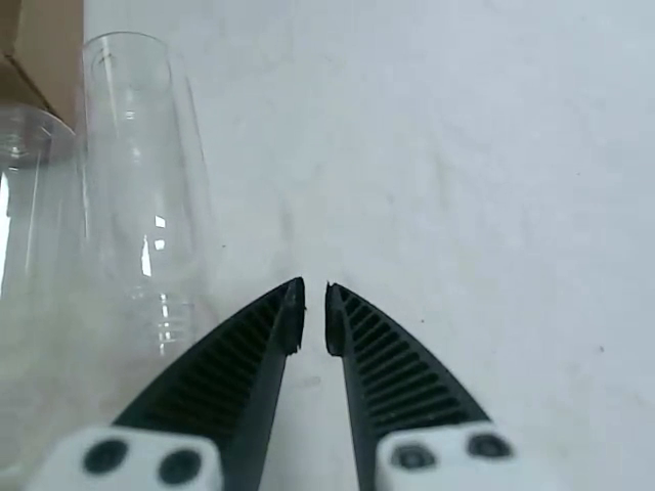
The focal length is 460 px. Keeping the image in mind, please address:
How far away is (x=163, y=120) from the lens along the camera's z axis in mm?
218

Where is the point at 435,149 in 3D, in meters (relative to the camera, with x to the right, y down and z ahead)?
(0.046, -0.046, 0.219)

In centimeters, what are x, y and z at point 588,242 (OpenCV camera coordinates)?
(10.7, -0.1, 19.8)

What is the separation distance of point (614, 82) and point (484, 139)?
0.282ft

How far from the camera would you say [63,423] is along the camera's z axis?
0.16 m

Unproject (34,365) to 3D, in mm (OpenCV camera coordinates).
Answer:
(-109, 43, 167)

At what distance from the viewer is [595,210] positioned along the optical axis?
20.6 centimetres

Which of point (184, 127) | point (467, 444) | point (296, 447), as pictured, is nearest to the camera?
point (467, 444)

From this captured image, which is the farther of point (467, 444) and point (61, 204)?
point (61, 204)

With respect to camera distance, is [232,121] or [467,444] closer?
[467,444]

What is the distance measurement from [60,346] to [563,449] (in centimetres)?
18.3

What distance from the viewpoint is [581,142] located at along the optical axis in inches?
8.82

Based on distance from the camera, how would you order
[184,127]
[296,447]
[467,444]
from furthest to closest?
[184,127]
[296,447]
[467,444]

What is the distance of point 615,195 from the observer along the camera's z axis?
0.21 m

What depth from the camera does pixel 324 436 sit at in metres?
0.16

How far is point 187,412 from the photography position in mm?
88

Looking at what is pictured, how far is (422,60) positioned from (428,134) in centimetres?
5.1

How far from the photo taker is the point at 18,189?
0.644 ft

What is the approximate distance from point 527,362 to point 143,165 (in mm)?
179

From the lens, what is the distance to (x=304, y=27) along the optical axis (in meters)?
0.26

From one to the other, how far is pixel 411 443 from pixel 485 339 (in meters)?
0.11

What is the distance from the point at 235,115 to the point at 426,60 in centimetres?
10.6

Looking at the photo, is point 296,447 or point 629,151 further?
point 629,151
